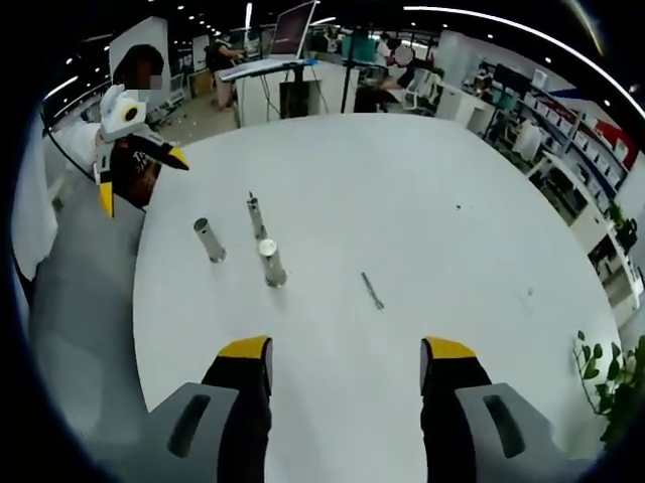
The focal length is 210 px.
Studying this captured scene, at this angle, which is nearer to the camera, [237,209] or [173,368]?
[173,368]

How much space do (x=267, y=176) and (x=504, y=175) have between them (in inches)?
28.33

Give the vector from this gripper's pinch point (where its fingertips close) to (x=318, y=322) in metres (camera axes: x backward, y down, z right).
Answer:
(-0.097, 0.022, -0.022)

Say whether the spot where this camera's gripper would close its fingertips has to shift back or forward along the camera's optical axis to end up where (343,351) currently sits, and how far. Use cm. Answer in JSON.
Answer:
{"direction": "forward", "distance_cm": 8.0}

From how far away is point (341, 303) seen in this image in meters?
0.24

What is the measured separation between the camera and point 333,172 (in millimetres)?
387

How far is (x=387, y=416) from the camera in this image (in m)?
0.16

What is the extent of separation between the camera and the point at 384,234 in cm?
30.5

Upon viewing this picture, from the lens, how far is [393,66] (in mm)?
1666

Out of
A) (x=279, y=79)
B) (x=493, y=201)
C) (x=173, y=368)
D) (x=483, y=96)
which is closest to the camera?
(x=173, y=368)

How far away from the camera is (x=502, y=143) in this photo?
265.9 cm

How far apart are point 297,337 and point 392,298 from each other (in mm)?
120

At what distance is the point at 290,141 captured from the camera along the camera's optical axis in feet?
1.50

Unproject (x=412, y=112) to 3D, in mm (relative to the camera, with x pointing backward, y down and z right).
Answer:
(-2234, -1733, 994)

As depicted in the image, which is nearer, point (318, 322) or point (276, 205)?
point (318, 322)

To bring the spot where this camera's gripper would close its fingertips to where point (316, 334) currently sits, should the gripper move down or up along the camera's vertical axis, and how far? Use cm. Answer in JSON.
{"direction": "down", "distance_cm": 3.3}

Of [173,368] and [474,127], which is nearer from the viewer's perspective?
[173,368]

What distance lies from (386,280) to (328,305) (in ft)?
0.26

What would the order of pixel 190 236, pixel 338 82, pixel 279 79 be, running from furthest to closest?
pixel 338 82 > pixel 279 79 > pixel 190 236

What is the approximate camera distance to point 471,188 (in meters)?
0.42

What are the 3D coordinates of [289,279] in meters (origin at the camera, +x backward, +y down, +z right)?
(-0.250, 0.040, -0.055)

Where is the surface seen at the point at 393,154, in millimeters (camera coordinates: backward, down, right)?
(-460, -218, 137)

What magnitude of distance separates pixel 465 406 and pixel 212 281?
275 millimetres

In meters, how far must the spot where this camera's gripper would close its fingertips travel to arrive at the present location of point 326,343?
0.09

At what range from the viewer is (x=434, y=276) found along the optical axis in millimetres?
270

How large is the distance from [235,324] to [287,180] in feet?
0.84

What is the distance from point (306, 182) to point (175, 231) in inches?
9.53
